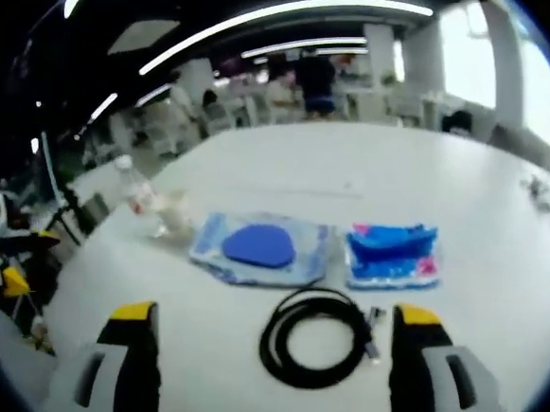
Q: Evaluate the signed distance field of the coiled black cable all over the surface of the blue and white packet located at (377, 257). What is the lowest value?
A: Roughly 1 cm.
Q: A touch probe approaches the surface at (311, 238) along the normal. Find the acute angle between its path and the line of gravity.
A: Roughly 6°.
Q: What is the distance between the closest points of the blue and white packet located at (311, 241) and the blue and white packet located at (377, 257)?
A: Roughly 2 cm.
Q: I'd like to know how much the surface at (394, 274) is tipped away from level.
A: Roughly 7°.
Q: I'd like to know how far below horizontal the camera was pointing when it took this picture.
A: Roughly 34°.
